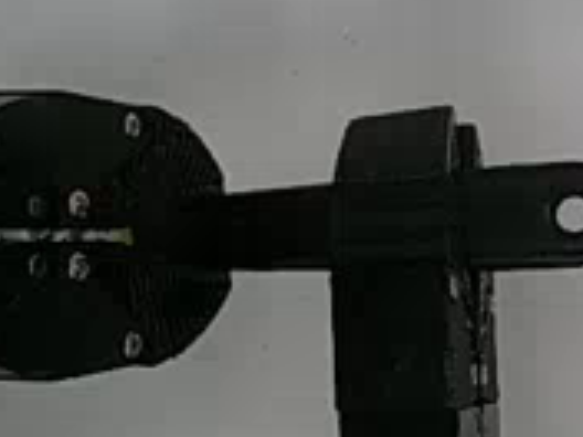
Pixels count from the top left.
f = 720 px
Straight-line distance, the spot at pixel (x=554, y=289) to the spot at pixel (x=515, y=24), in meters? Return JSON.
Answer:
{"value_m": 0.108}
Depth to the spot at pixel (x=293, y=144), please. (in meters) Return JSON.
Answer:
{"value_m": 0.261}
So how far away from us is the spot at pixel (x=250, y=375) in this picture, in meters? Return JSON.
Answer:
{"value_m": 0.287}
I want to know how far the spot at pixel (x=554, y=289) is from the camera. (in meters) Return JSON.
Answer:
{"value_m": 0.282}
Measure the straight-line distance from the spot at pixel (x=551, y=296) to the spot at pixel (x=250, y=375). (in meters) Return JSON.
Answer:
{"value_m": 0.125}
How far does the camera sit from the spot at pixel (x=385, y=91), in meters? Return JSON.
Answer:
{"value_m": 0.257}
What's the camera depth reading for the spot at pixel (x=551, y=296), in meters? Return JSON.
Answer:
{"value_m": 0.284}
